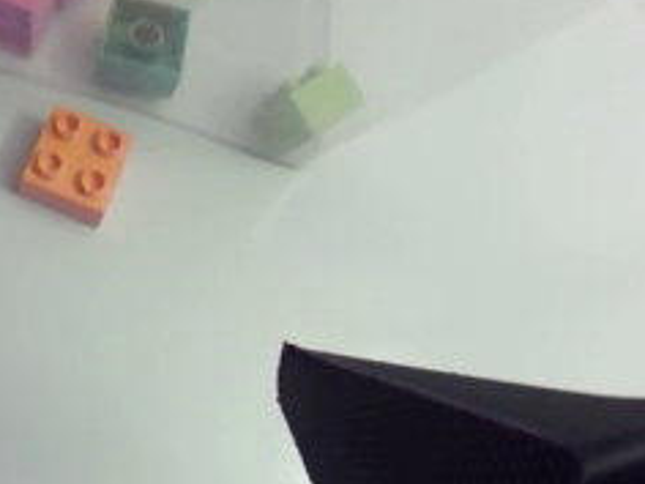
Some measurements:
From the camera, how far is the orange brick at (75, 165)? -> about 7.8 in
What depth would a depth sensor at the camera report for the point at (293, 184)? -> about 10.2 in
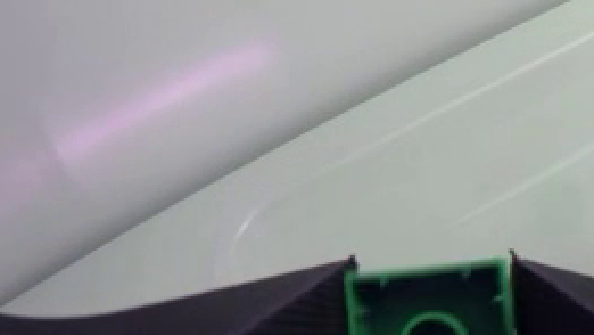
From the camera, how far is the point at (442, 85)? -> about 17.5 in
What depth would a depth sensor at the camera report for the point at (467, 105)? -> about 16.2 in
